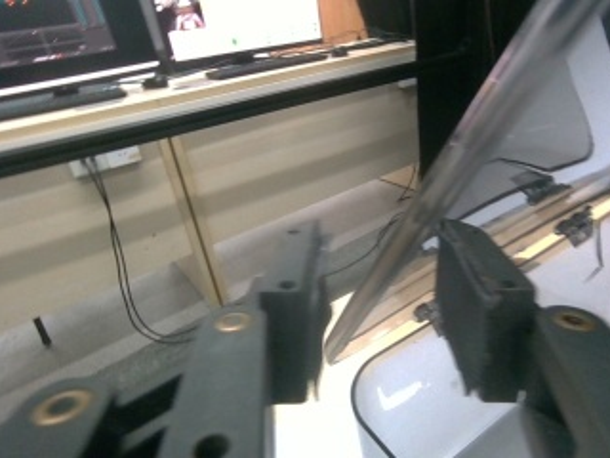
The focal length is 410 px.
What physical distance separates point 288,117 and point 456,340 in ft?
4.45

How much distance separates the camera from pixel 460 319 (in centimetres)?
8.4

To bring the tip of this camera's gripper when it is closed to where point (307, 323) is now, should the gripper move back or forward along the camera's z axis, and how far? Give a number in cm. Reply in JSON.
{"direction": "back", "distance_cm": 3.3}

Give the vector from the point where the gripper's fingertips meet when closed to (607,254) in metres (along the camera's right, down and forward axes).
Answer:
(0.159, 0.009, 0.118)

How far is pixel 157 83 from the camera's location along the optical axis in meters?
1.38

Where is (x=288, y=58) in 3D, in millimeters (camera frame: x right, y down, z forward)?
(-57, -632, 1535)

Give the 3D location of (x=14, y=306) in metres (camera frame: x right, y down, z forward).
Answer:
(-0.768, 0.205, 1.153)

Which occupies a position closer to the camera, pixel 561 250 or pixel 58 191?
pixel 561 250

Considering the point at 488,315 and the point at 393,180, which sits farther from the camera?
the point at 393,180

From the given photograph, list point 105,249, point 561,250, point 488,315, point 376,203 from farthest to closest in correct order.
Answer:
point 376,203 → point 105,249 → point 561,250 → point 488,315

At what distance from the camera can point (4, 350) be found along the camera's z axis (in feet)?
4.92

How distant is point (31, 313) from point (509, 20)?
1544 mm

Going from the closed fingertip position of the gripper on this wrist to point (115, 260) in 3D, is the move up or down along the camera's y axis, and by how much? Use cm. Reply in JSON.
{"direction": "down", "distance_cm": 8.4}

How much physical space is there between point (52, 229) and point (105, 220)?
0.412 ft

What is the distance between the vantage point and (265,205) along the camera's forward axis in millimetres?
1463

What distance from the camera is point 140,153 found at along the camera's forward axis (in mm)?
1178

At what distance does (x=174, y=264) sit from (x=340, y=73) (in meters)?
1.15

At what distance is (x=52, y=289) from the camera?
1.18 meters

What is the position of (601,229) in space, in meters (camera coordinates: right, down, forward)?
(0.164, 0.001, 0.215)

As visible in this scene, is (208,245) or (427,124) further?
(208,245)

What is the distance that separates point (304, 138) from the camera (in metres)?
1.44

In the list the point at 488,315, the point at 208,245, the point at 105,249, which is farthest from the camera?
the point at 208,245

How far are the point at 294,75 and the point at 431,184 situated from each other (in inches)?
47.61

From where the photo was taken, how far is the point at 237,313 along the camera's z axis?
0.243 ft

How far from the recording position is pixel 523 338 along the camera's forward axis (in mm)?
72

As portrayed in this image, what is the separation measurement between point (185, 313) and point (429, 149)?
1022 millimetres

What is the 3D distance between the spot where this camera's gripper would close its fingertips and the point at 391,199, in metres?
2.04
